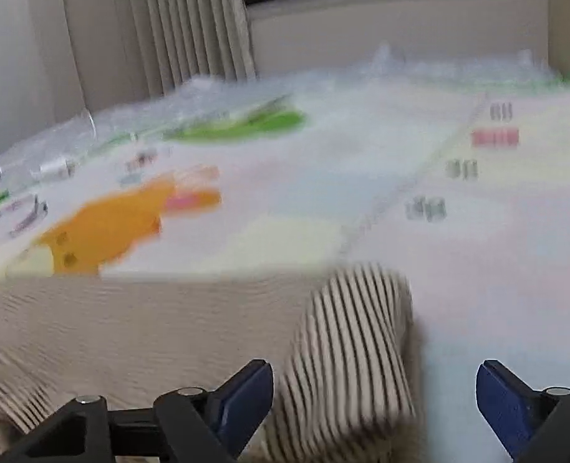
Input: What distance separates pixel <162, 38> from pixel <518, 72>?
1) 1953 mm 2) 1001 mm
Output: 1
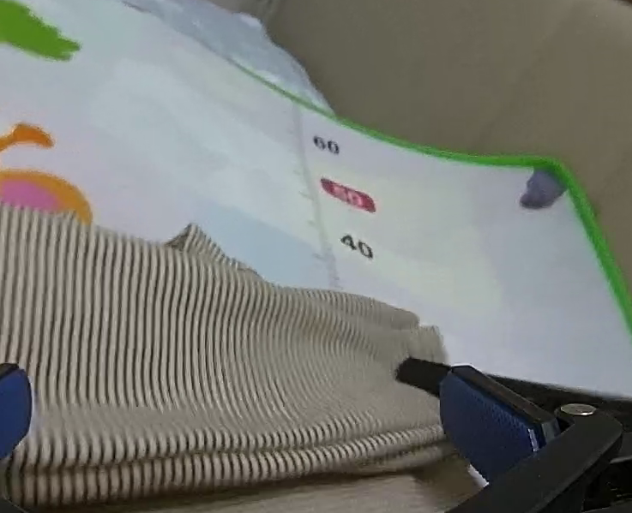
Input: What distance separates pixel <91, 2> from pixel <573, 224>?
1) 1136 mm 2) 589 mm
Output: 2
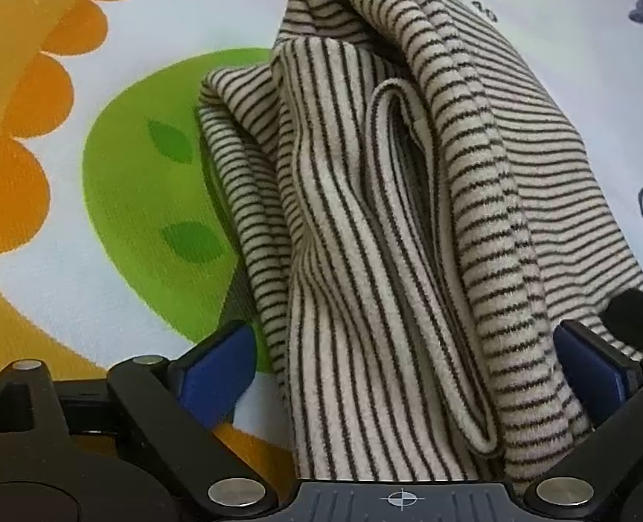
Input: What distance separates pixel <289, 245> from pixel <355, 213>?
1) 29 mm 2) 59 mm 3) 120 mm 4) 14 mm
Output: 1
